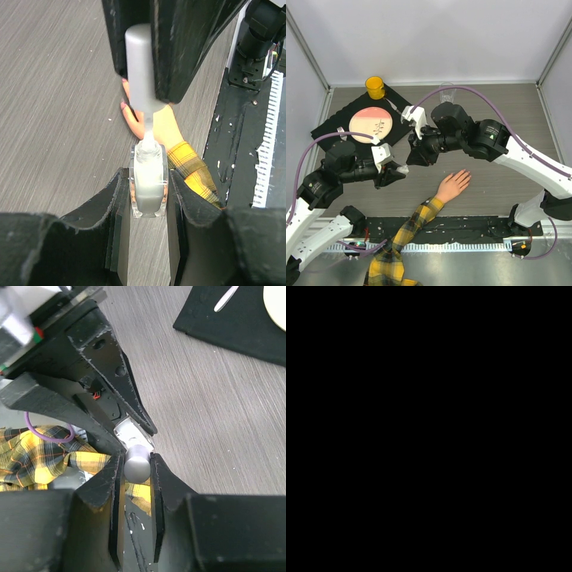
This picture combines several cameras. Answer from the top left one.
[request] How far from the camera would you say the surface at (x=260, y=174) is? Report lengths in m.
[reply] Maybe 0.418 metres.
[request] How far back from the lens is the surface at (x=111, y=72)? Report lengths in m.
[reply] Somewhere near 0.493 metres.
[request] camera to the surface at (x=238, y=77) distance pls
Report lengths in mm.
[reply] The depth is 487 millimetres.
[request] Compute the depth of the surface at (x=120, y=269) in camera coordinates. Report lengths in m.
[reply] That's 0.092 metres.
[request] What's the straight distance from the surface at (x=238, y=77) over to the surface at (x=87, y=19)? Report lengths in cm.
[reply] Best guess: 36.6 centimetres.
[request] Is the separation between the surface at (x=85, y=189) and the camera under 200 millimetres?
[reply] no
